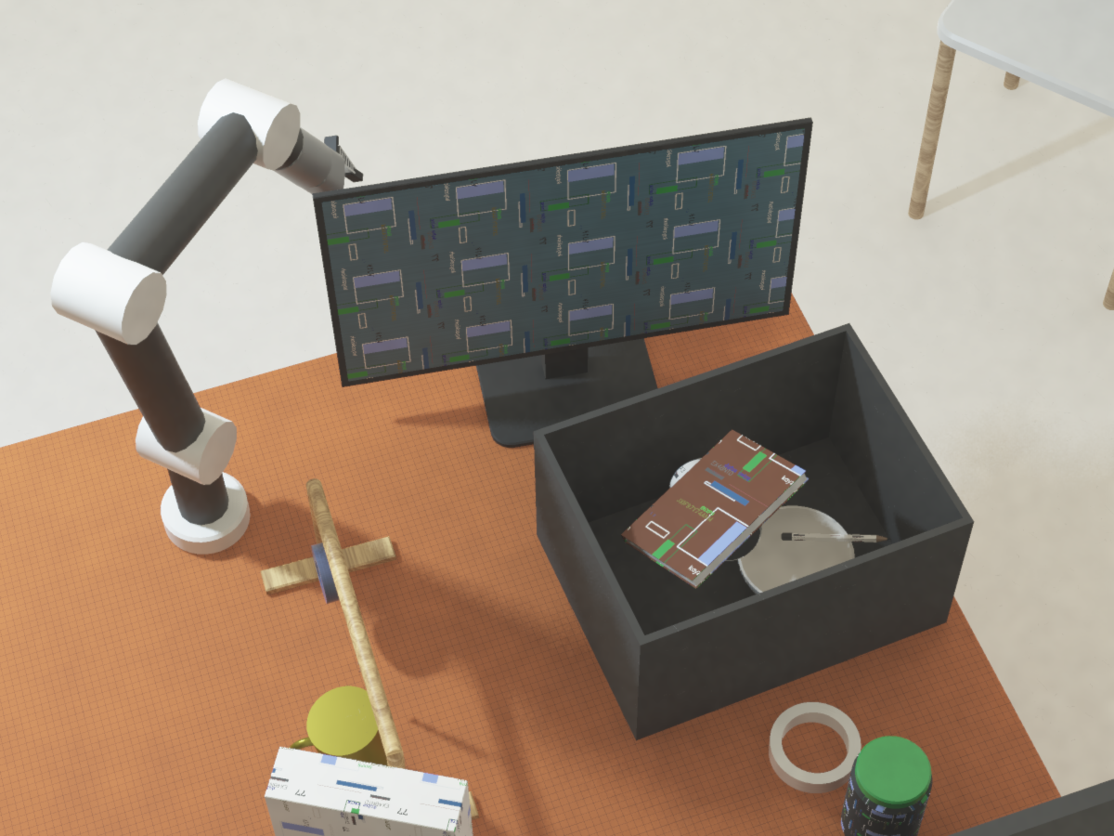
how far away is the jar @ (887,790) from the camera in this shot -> 2.25 meters
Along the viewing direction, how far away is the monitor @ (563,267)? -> 2.54 meters
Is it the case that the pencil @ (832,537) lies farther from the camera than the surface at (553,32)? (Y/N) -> N
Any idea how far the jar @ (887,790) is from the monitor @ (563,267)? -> 0.72 meters
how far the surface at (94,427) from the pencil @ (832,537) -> 0.93 meters
